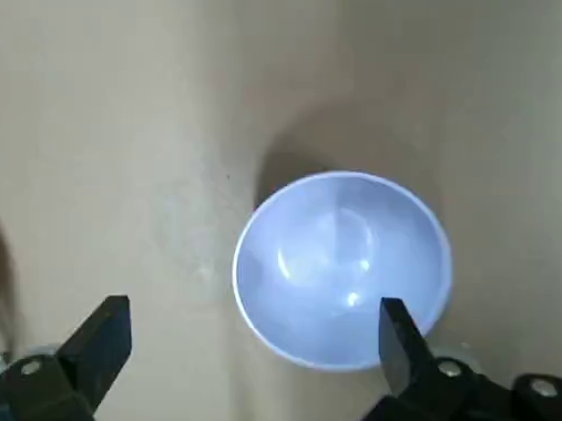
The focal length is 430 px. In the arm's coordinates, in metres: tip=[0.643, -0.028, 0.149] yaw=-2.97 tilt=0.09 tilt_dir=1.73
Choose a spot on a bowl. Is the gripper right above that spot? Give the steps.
Bowl: pixel (338, 242)
Going straight down, the gripper lands at: (270, 203)
Gap right in the image ≈ 0.046 m
Gap up in the image ≈ -0.034 m
Image right, in the arm's axes = (cos(yaw), sin(yaw)) = (cos(-2.97), sin(-2.97)) = (-0.985, -0.171)
Image up, in the arm's axes = (-sin(yaw), cos(yaw)) = (0.171, -0.985)
Move = gap right · image right + gap up · image up = 0.046 · (-0.985, -0.171) + (-0.034) · (0.171, -0.985) = (-0.051, 0.026) m
Goal = tip + move = (0.643, -0.028) + (-0.051, 0.026) = (0.592, -0.002) m
Length of the move = √((-0.051)² + 0.026²) = 0.057 m
Lined up (within 0.02 m)? 0.057 ≥ 0.02, so no
